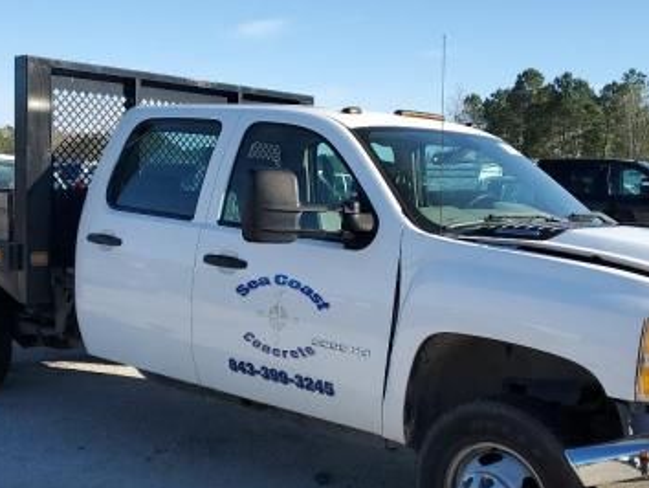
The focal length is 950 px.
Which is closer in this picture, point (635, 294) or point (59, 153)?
point (635, 294)

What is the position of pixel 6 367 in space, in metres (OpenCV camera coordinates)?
(-2.34, 0.91, 6.95)

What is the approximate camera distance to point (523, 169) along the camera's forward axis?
5.17 m

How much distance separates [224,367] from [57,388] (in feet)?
9.36

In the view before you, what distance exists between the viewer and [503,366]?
4.08 metres

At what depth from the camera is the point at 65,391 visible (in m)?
7.15

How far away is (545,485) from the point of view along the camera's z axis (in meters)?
3.57

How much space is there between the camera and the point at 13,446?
570 centimetres

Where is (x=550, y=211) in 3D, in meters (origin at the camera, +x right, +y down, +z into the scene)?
(1.13, -0.16, 4.78)

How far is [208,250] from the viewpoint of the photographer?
494cm

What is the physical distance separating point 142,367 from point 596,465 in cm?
290

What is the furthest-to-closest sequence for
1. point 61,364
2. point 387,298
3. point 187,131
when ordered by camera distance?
point 61,364 > point 187,131 > point 387,298

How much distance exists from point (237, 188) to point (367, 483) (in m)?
1.78

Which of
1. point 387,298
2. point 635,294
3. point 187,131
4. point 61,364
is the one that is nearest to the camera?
point 635,294

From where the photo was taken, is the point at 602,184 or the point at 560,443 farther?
the point at 602,184

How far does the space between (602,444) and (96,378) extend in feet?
16.9

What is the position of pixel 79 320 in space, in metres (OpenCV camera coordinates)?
(-1.48, 0.46, 5.74)

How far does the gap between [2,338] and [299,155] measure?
3129 millimetres

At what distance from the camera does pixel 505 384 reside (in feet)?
13.1

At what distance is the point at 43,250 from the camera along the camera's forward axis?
6081 mm

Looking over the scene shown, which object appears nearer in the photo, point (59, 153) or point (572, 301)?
point (572, 301)

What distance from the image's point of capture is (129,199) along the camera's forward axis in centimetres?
553

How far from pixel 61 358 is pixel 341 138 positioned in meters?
4.62
